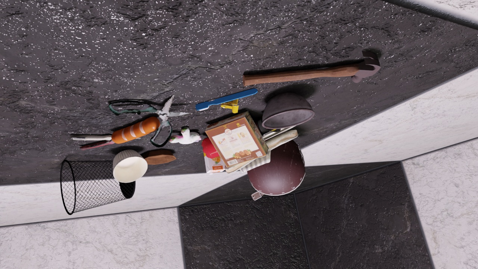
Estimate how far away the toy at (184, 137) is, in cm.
109.3
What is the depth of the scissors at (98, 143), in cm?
100.9
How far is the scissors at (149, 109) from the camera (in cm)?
86.8
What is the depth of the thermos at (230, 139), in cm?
111.2
